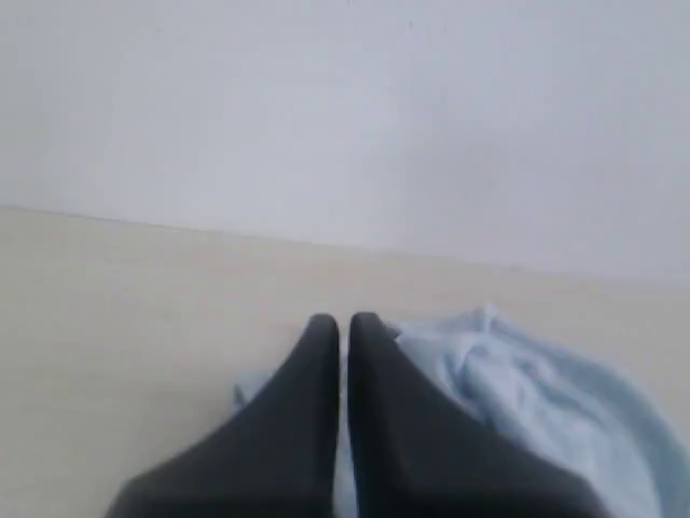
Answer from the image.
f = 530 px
Quick one: how much further out is point (552,153) than the towel located at (551,398)? 0.238 m
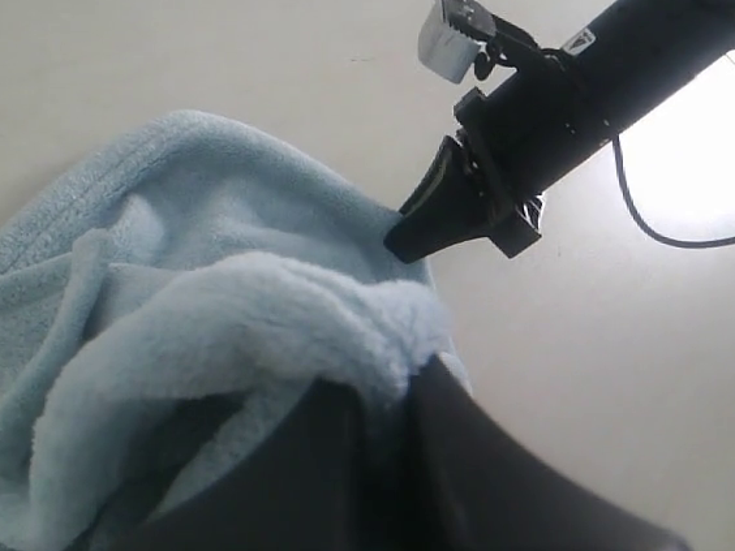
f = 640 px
Quick one: how much further out is point (465,173) than point (342,515)? 0.263 m
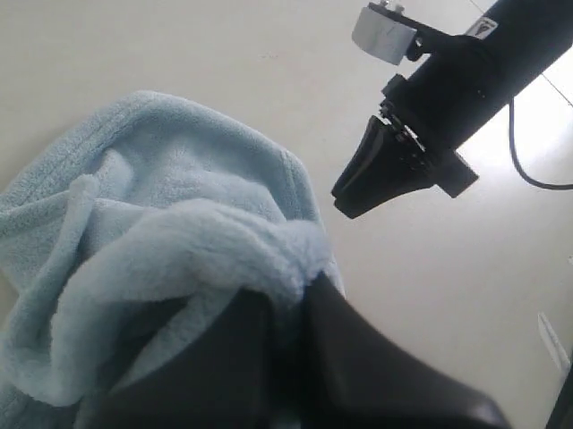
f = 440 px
Quick one: how much further out is point (353,263) than point (133,114)? 0.054 m
